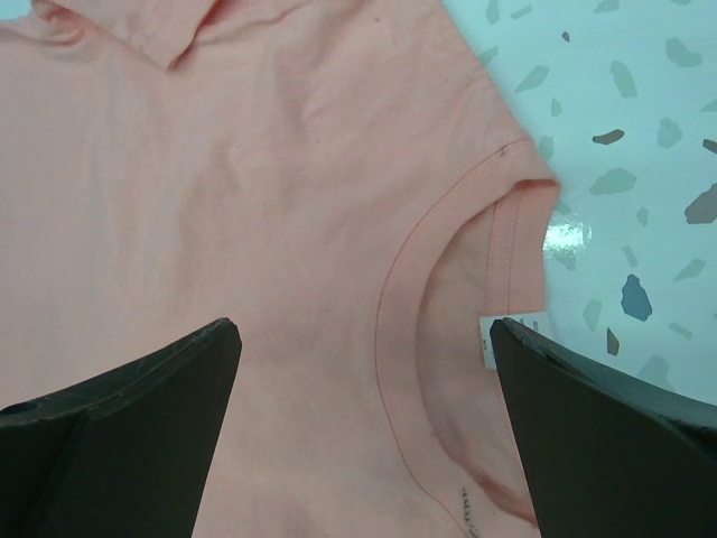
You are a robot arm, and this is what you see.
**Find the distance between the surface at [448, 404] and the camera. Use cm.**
21.8 centimeters

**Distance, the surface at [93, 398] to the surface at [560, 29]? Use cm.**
24.3 centimeters

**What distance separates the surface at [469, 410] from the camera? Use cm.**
21.6 centimeters

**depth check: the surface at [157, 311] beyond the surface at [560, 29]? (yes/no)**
yes

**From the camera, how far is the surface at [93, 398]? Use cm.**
8.0 centimeters

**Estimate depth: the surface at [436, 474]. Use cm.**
21.5 centimeters

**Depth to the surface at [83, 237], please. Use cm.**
25.7 centimeters

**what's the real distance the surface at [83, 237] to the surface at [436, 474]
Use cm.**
23.8 centimeters

